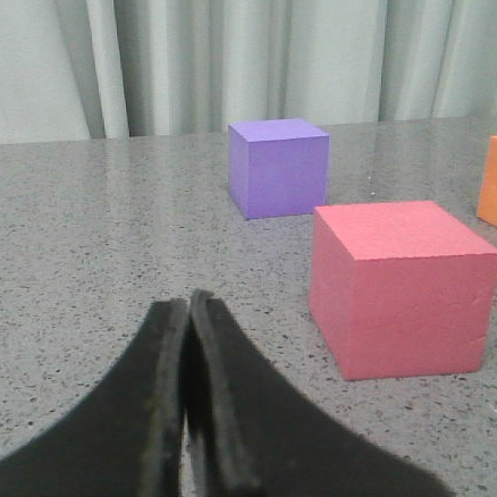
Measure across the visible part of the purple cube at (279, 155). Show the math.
True size ≈ 7.5 cm
Edge pixels: (279, 120), (279, 215)
Size in the image = 215 - 120 = 95 px
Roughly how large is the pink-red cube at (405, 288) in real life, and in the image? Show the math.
True size ≈ 8.7 cm
Edge pixels: (308, 294), (495, 284)
Size in the image = √((495 - 308)² + (294 - 284)²) = 187 px
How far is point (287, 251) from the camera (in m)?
0.359
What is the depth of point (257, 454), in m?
0.063
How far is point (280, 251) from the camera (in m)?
0.359
